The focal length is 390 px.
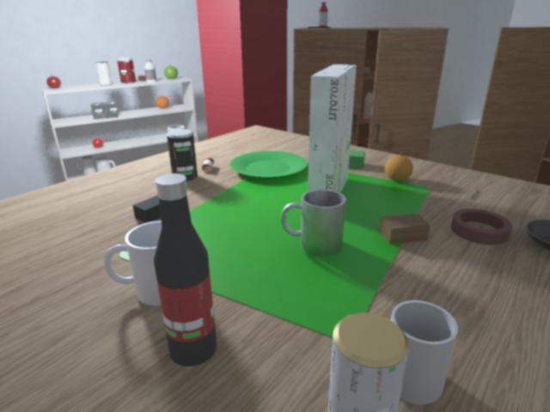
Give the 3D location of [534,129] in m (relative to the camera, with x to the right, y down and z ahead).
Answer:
(1.190, -0.352, 1.806)

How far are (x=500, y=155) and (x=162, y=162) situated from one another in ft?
5.151

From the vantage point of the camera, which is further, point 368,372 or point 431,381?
point 431,381

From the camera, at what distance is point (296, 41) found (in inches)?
96.39

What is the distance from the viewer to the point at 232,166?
1.047m

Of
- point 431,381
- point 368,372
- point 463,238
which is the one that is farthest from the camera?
point 463,238

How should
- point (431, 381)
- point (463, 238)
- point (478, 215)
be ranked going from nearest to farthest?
1. point (431, 381)
2. point (463, 238)
3. point (478, 215)

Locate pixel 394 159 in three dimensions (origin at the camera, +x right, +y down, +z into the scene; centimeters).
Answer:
(29.2, -11.5, 96.8)

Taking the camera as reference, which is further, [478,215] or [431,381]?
[478,215]

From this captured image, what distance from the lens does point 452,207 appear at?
0.859m

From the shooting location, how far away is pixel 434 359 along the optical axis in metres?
0.397

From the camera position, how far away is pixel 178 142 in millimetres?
956

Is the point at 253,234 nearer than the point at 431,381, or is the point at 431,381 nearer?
the point at 431,381

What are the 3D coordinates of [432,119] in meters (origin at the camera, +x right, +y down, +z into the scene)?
(0.977, -0.535, 2.445)

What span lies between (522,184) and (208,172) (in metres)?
0.793

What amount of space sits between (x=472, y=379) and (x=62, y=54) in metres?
2.773

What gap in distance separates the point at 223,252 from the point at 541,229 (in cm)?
59.5

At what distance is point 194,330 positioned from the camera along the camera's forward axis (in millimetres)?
454

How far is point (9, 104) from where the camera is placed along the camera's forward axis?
240.4 cm

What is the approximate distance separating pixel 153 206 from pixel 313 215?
0.346 m

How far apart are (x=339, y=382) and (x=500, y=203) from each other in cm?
70.0

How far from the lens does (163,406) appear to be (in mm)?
427

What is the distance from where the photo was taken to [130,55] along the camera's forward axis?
2649mm
